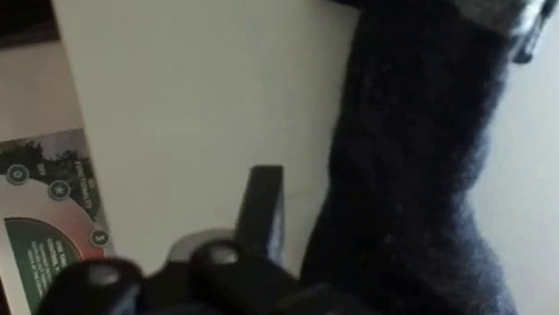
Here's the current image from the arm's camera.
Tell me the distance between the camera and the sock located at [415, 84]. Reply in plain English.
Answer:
The distance between the lens and the sock located at [415, 84] is 6.3 in.
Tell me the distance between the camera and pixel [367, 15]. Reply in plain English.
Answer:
The distance between the lens and pixel [367, 15] is 7.1 in.
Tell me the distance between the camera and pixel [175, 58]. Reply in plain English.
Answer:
The distance between the lens and pixel [175, 58] is 8.5 in.
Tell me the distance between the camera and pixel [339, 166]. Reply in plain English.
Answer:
The distance between the lens and pixel [339, 166] is 8.0 in.
